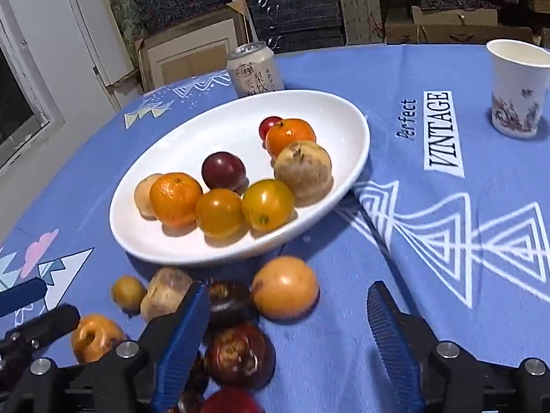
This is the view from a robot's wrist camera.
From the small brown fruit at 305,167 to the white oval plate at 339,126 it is 9 centimetres.
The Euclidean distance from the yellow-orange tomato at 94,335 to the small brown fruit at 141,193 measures 14 centimetres.
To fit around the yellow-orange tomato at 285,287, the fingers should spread 4 centimetres.
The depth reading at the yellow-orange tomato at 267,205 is 21 centimetres.
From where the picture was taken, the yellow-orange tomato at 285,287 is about 18 centimetres away.
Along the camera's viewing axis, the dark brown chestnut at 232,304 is 17 centimetres out.
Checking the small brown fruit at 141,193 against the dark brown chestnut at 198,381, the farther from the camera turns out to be the small brown fruit.
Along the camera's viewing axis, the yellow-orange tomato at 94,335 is 17 centimetres out.
